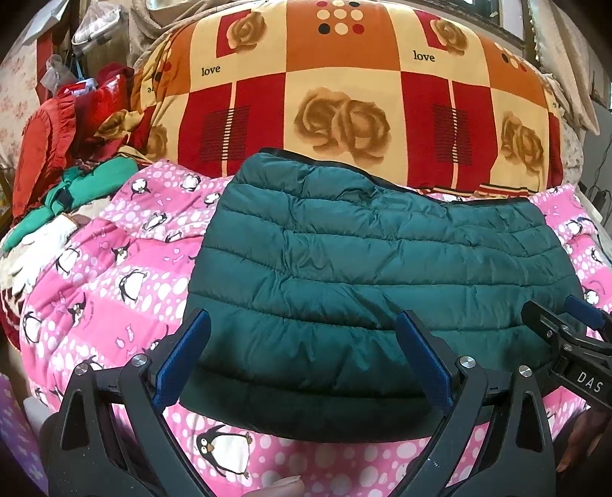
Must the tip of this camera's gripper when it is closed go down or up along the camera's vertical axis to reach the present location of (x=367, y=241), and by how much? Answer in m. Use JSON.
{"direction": "up", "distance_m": 0.043}

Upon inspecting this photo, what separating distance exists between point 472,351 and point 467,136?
20.28 inches

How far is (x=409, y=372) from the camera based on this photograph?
11.7 cm

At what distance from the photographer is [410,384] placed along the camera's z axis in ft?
0.374

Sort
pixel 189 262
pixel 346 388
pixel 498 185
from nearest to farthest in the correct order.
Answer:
pixel 346 388 → pixel 189 262 → pixel 498 185

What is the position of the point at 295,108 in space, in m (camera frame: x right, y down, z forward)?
(-0.016, -0.305, 0.442)

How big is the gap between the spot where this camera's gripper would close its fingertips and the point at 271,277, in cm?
4.6

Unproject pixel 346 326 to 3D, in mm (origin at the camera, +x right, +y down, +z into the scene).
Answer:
(28, 48, 144)

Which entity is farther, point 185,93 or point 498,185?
point 185,93

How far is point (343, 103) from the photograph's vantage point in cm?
42.4

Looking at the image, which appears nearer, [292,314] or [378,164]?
[292,314]

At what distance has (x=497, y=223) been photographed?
223mm

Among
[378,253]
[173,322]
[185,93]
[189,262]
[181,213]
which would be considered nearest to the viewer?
[378,253]

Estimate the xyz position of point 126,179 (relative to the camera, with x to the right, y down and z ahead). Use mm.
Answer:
(-370, -150, 378)

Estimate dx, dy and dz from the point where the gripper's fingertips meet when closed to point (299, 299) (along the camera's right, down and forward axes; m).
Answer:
(-0.002, -0.002, 0.026)

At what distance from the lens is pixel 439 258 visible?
167 mm

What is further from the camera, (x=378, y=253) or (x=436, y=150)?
(x=436, y=150)

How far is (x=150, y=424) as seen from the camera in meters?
0.040

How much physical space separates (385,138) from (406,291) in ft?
1.300

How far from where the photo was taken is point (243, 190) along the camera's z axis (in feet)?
0.726

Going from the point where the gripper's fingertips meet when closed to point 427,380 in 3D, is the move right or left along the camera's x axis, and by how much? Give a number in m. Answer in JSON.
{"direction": "right", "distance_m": 0.050}

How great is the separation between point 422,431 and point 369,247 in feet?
0.469

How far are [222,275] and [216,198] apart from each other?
28.0cm

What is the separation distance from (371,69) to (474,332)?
0.525 metres

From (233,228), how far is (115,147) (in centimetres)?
50.2

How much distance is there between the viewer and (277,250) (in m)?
0.185

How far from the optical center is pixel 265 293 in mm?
158
